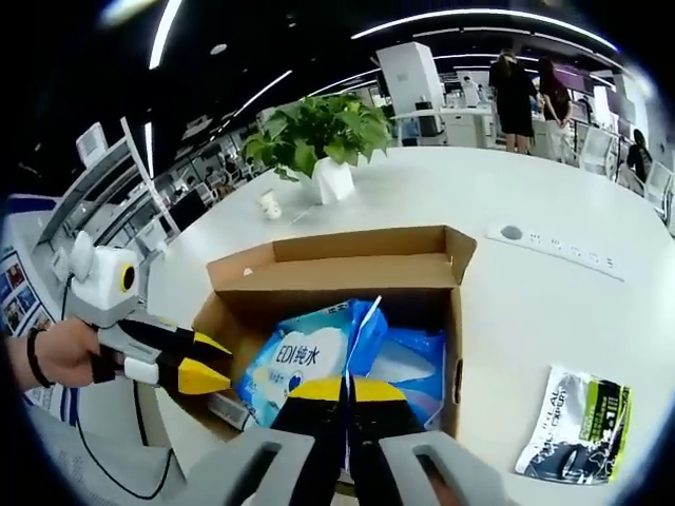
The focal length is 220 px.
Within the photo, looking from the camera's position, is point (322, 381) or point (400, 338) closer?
point (322, 381)

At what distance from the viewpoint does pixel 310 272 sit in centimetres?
27.8

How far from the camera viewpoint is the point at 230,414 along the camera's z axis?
0.183m

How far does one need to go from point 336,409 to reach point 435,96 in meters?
5.679

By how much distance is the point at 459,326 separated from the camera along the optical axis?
13.2 cm

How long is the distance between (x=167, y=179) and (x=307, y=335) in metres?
6.327

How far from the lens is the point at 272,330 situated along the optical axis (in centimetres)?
28.9

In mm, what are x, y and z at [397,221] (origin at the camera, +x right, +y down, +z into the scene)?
(99, -94, 420)

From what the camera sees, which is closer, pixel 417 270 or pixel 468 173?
pixel 417 270

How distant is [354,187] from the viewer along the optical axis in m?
0.638

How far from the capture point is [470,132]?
2120 mm

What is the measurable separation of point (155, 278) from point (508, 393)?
1.139 meters

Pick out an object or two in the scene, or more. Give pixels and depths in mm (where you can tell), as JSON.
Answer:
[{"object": "box", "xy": [348, 248], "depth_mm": 341}, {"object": "printed packet", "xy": [575, 427]}]

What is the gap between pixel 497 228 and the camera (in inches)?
12.52

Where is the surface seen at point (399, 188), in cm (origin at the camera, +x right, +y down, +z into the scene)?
(13.8, -21.4, 54.1)

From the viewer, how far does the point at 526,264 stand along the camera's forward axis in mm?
244

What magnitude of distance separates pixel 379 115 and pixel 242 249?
20.18 inches

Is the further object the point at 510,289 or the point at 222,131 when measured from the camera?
the point at 222,131
